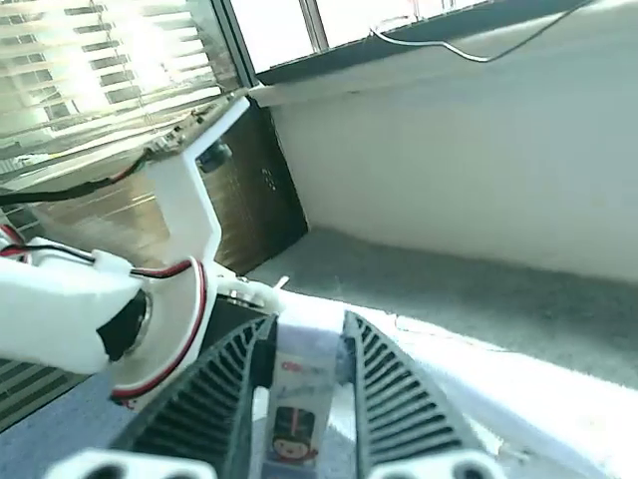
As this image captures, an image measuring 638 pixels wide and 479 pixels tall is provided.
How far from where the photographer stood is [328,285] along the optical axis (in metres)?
0.66

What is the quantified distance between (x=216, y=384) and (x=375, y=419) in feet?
0.11

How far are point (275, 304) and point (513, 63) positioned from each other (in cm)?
40.0

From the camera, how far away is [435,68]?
47.4 centimetres

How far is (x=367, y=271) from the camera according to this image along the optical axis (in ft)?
2.18

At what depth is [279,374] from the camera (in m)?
0.12

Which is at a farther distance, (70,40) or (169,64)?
(169,64)

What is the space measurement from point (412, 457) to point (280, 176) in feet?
2.49

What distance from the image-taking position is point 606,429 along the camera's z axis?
34.2 cm

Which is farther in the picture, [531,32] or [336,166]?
[336,166]

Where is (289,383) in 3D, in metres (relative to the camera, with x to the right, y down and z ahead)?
(-0.010, 0.037, 0.116)

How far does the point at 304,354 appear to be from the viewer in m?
0.12

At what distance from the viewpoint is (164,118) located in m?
0.70

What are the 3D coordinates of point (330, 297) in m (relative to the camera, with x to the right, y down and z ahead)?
(0.001, 0.081, 0.630)

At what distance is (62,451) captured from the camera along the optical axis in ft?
1.63

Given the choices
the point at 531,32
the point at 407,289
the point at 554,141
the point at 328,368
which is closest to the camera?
the point at 328,368

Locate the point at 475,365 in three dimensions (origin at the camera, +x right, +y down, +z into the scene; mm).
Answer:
(141, 122, 437)

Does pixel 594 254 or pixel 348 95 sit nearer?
pixel 594 254

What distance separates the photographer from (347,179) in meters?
0.72

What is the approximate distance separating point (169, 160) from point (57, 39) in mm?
578

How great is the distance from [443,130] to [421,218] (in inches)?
5.65

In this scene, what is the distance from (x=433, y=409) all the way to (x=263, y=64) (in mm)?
743

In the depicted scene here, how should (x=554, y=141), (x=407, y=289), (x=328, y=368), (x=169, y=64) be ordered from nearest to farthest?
(x=328, y=368) → (x=554, y=141) → (x=407, y=289) → (x=169, y=64)
